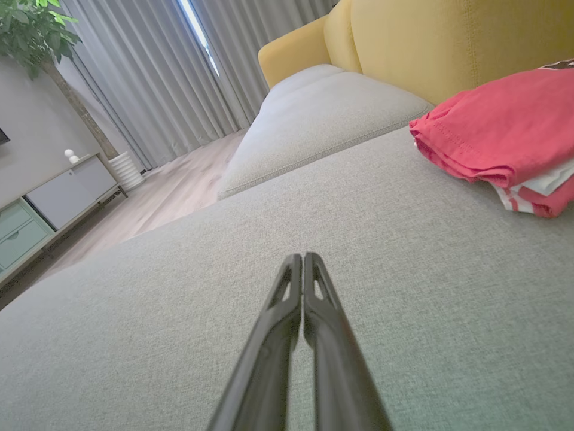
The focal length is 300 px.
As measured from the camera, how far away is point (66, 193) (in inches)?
92.72

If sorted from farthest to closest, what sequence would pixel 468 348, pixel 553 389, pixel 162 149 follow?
pixel 162 149 → pixel 468 348 → pixel 553 389

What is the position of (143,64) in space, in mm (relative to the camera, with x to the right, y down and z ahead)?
(-1607, -1686, 3462)

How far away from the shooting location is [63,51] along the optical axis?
108.29 inches

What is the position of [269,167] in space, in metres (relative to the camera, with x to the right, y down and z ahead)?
(-0.037, -0.106, 0.667)

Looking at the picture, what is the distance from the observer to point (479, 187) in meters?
0.24

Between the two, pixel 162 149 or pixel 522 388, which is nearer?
pixel 522 388

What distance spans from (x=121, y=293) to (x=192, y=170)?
8.452 feet

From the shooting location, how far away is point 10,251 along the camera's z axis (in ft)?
5.99

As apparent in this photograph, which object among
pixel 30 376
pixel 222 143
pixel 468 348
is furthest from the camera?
pixel 222 143

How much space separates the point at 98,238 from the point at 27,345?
2096 millimetres

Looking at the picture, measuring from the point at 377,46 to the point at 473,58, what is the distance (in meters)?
0.61

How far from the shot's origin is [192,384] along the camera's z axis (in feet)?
0.65

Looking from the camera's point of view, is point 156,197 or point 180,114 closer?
point 156,197

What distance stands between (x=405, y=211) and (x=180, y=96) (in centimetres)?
387.5

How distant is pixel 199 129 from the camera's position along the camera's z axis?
12.366 feet

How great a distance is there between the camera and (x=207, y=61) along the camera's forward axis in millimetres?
3433

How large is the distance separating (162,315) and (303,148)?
0.48 metres

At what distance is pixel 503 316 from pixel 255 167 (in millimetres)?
591

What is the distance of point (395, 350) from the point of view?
16.0 centimetres

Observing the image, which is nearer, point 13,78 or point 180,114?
point 13,78

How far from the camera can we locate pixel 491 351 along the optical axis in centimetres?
14.0

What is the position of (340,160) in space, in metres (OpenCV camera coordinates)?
(0.075, -0.076, 0.418)
